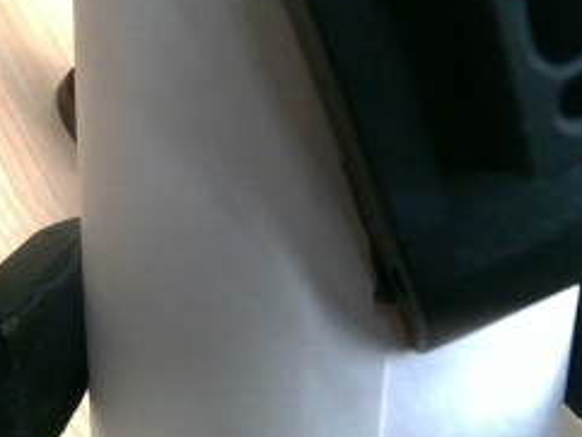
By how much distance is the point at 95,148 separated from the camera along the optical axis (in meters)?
0.06

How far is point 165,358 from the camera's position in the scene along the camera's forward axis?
61 millimetres

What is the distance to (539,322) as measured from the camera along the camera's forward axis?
0.06 metres

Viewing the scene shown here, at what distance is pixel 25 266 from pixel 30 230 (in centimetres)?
15.5

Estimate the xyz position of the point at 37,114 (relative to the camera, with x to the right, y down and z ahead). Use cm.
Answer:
(-13.2, -5.4, 26.6)

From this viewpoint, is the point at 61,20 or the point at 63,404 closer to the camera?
the point at 63,404

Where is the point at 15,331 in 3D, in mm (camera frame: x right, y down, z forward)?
(-33, 14, 61)

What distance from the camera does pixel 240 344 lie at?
0.06 m

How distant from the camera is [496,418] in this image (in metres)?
0.06

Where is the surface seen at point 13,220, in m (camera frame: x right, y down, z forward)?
(-0.113, 0.001, 0.207)

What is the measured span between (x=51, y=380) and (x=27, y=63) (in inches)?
10.75

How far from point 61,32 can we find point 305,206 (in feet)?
1.17

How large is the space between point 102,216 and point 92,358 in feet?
0.08

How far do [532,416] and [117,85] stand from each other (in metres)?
0.06

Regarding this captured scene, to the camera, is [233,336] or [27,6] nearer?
[233,336]

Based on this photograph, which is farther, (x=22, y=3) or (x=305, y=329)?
(x=22, y=3)

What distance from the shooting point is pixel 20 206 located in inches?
8.49

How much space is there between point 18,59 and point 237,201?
0.29 metres

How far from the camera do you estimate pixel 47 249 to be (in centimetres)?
7.7

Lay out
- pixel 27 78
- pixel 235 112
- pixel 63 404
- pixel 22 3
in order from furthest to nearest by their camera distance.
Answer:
pixel 22 3 → pixel 27 78 → pixel 63 404 → pixel 235 112

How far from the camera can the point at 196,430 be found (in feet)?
0.20

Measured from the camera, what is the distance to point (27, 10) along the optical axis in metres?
0.33

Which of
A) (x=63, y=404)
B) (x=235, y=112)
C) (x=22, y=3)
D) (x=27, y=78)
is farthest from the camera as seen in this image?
(x=22, y=3)
